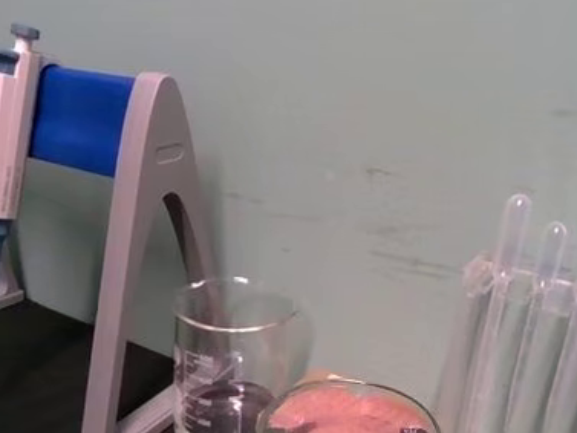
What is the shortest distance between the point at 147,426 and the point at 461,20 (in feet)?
1.187

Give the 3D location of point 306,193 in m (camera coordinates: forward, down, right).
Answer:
(0.462, -0.017, 0.014)

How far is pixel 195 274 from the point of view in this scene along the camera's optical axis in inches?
18.94

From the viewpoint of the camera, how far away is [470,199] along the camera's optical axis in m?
0.396

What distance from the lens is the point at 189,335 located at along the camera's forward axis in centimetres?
40.8

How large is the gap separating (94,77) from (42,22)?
19.0 centimetres

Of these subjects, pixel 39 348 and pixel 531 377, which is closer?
pixel 531 377

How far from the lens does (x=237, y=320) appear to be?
1.564ft

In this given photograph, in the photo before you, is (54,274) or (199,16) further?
(54,274)

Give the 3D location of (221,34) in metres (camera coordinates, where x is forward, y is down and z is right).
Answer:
(0.471, -0.138, -0.051)

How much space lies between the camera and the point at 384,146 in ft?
1.377

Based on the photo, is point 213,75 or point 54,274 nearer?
point 213,75

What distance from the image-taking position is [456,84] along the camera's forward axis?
1.262ft

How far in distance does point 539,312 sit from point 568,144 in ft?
0.356

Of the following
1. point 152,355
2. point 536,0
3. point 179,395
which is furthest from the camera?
point 152,355

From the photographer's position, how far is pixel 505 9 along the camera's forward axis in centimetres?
36.0

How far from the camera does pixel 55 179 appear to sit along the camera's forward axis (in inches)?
24.22

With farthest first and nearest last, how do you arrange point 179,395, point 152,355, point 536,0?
1. point 152,355
2. point 179,395
3. point 536,0

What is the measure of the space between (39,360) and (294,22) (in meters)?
0.378

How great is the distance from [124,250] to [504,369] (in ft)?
0.882

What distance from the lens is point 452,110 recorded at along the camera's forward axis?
1.279 ft

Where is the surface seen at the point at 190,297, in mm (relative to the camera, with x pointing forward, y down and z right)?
(461, 62, -74)

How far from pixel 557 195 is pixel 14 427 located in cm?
42.7
